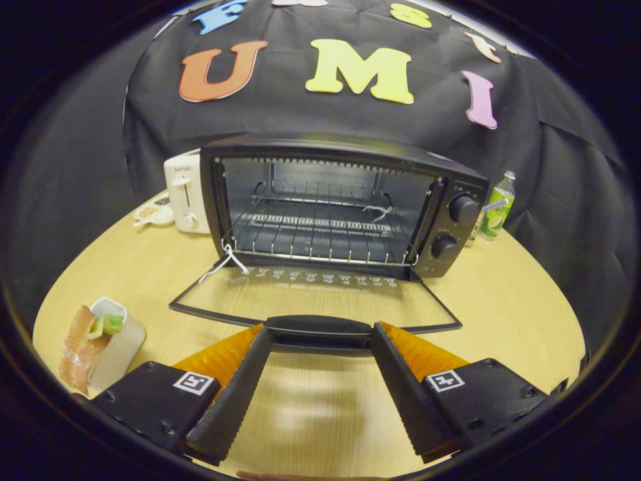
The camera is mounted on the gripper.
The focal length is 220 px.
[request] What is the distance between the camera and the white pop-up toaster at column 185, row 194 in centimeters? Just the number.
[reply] 31.6
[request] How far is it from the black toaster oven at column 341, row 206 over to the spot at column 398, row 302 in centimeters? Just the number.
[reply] 26.8
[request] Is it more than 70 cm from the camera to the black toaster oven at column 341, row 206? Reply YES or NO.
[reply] NO
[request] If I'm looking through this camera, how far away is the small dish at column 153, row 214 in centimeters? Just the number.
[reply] 38.9
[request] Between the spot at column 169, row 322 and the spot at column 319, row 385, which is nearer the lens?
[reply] spot at column 319, row 385
